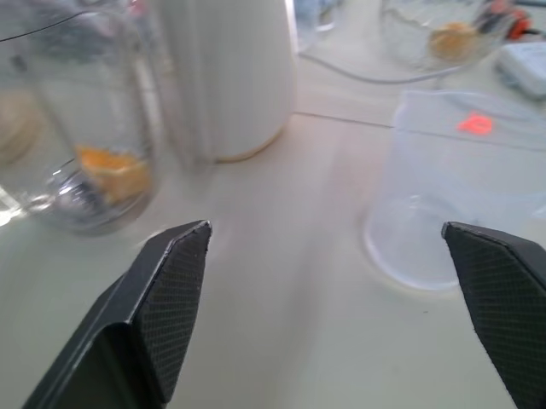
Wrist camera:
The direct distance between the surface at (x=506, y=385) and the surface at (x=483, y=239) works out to three centimetres.
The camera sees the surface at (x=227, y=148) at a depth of thirty-one centimetres.
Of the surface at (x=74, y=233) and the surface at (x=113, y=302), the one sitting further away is the surface at (x=74, y=233).
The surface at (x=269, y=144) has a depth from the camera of thirty-three centimetres.
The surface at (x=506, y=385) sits seven centimetres from the camera.
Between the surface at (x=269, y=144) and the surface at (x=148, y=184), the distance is twelve centimetres.
